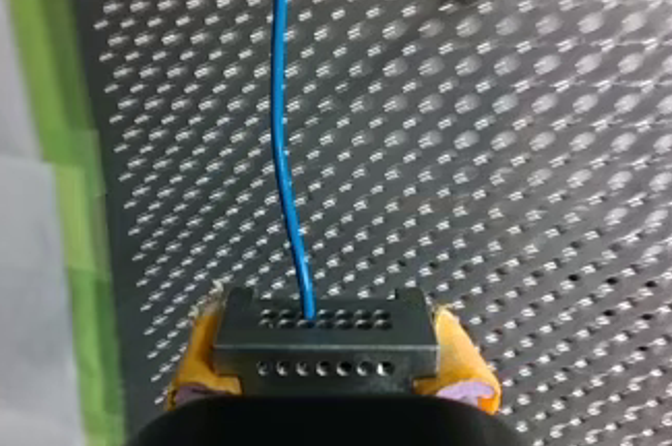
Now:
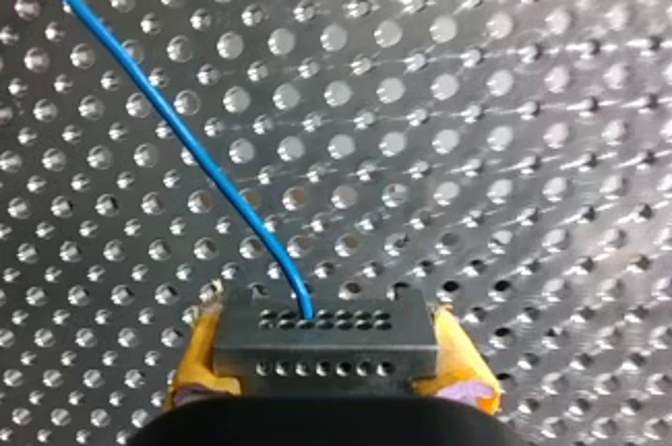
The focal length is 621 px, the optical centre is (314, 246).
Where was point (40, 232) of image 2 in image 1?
[316, 246]
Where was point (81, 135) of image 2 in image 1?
[354, 187]
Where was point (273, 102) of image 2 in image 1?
[492, 178]
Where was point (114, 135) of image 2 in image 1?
[377, 189]
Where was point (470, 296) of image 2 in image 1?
[620, 322]
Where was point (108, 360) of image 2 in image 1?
hidden
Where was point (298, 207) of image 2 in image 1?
[500, 248]
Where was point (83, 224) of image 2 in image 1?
[347, 243]
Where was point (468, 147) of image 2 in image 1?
[632, 221]
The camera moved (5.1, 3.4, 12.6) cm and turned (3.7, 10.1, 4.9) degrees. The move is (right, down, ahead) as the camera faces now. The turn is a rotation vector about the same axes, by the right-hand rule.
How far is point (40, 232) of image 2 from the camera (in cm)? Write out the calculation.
Match in image 1: (316, 246)
Lens distortion: small
Without the rotation = (316, 246) rotated by (-3.7, -10.1, -4.9) degrees = (207, 291)
Disparity in x = 207 - 40 = 167 px
Pixels from centre = 207 - 314 = -107 px
Depth = (focal length · move right - pixels from centre · move ahead) / disparity = (621 · 5.1 - (-107) · 12.6) / 167 = (3167.1 - (-1348.2)) / 167 = 4515.3 / 167 = 27.0 cm
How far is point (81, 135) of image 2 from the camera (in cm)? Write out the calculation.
Match in image 1: (354, 187)
Lens distortion: small
Without the rotation = (354, 187) rotated by (-3.7, -10.1, -4.9) degrees = (241, 229)
Disparity in x = 241 - 81 = 160 px
Pixels from centre = 241 - 314 = -73 px
Depth = (focal length · move right - pixels from centre · move ahead) / disparity = (621 · 5.1 - (-73) · 12.6) / 160 = (3167.1 - (-919.8)) / 160 = 4086.9 / 160 = 25.5 cm
